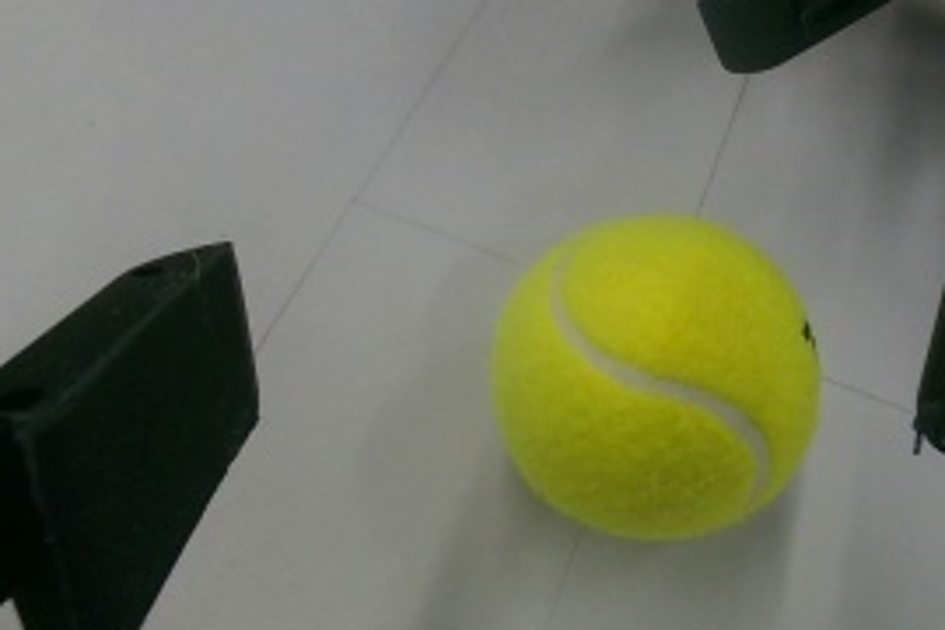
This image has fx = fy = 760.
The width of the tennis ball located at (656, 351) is 6.1 cm.
